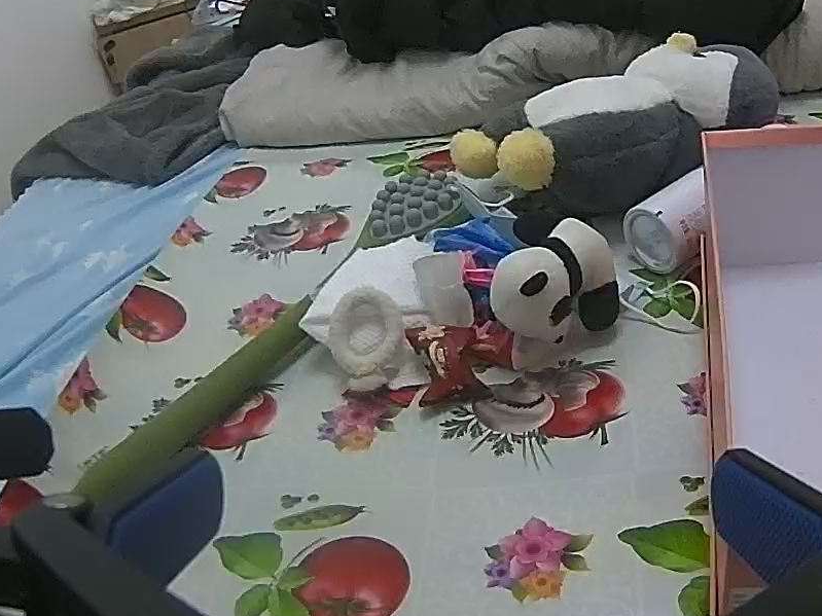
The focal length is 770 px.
Q: If I drew a straight line from the small panda toy near (561,276) to the white can near (664,229), how long would it be? Reply in plain English.
A: Approximately 12.5 cm.
Q: the small panda toy near (561,276), width
Reply in plain English.
A: Just about 6.6 cm.
Q: How far does the small panda toy near (561,276) lie from the point of view of this shot? Reply in plain English.
A: The small panda toy near (561,276) sits about 49.9 cm away.
